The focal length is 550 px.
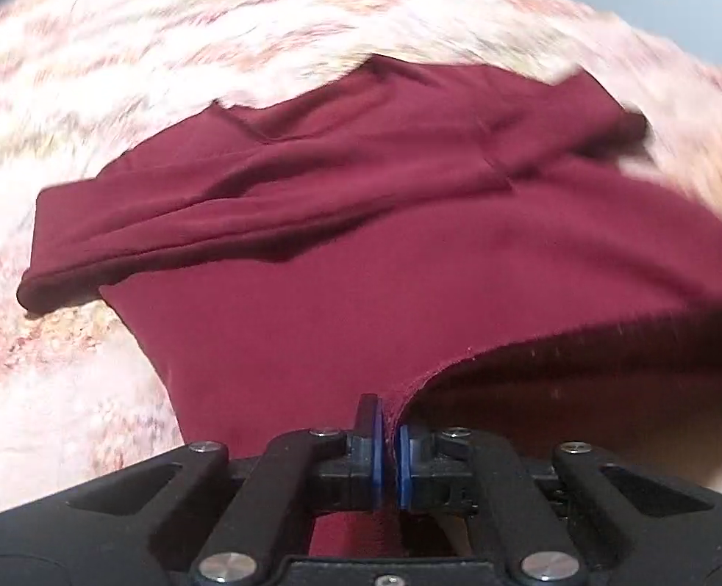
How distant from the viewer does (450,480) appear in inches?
4.06

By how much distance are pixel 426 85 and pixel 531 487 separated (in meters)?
0.499

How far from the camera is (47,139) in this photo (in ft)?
1.798

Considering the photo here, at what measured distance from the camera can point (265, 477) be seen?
0.090 meters

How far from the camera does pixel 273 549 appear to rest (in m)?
0.068

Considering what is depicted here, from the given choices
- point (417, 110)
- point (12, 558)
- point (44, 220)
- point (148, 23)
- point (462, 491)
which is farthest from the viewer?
point (148, 23)

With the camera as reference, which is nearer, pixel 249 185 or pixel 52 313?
pixel 52 313

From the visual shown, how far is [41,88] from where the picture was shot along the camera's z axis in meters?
0.725

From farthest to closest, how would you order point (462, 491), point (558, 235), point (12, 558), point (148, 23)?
point (148, 23)
point (558, 235)
point (462, 491)
point (12, 558)

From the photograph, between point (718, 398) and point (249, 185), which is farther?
point (249, 185)

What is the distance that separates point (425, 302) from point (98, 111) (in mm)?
527

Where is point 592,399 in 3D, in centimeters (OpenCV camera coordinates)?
(9.9, 4.6, 21.8)

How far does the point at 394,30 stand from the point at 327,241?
1.622 ft

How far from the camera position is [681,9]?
1.432m

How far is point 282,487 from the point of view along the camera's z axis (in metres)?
0.086

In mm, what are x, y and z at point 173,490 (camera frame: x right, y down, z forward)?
(-31, 32, 82)

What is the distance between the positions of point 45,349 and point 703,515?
33.4cm

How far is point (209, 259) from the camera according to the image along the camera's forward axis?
344mm

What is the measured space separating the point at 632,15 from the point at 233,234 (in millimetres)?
1973

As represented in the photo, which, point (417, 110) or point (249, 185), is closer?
point (249, 185)

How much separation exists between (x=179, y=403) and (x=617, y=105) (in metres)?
0.442

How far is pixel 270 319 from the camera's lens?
29.0 cm

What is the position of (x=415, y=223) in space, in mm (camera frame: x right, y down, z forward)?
(33, -43, 338)
